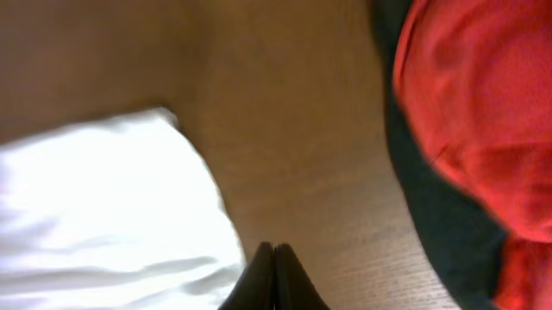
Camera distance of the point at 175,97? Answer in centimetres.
Approximately 21.0 centimetres.
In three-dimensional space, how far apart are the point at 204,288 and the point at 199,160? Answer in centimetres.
roughly 10.8 centimetres
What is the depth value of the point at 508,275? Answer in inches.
Looks like 6.8 inches.
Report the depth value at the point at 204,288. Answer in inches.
I'd say 9.1 inches.
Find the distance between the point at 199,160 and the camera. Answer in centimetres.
Roughly 21.5 centimetres from the viewpoint.
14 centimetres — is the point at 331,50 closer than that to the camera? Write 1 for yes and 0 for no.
0
